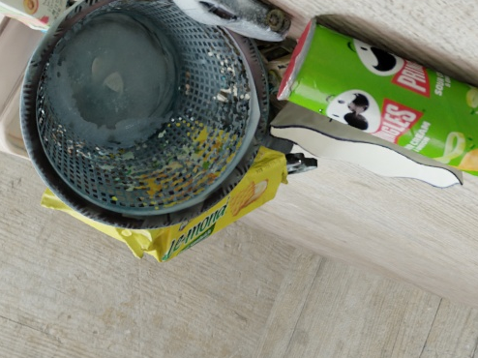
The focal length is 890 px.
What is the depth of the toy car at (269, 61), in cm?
83.4
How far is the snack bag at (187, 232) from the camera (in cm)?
95.7
